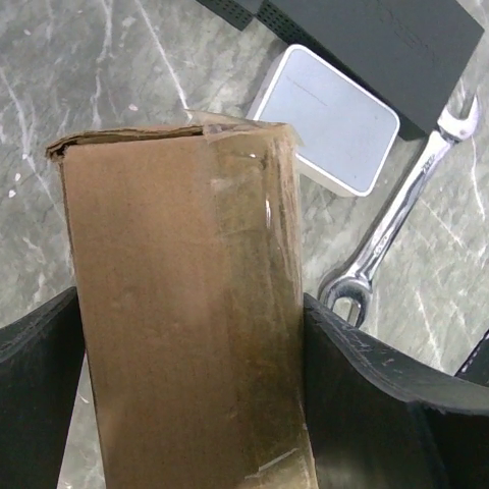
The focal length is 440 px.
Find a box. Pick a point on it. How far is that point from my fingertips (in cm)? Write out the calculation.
Where the fingertips would meet: at (192, 299), depth ~ 14.9 cm
Box: at (183, 204), depth ~ 11.0 cm
Ahead = object depth - fingertip depth = 11.0 - 14.9 = -3.9 cm
Right of the fingertips ~ -0.1 cm
Down from the fingertips ~ -2.8 cm
Total distance = sqrt(ahead**2 + right**2 + down**2) = sqrt((-3.9)**2 + (-0.1)**2 + (-2.8)**2) = 4.8 cm
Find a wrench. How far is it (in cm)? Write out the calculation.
Pixel: (347, 280)
Opposite edges: (345, 298), (451, 115)
Span in the image = sqrt((451 - 345)**2 + (298 - 115)**2) = 211 px
True span ~ 17.2 cm
Depth = focal length * true span / span in the image = 440 * 17.2 / 211 = 35.9 cm
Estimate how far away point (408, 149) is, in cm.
35.3
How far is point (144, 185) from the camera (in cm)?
10.8
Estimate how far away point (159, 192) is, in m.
0.109
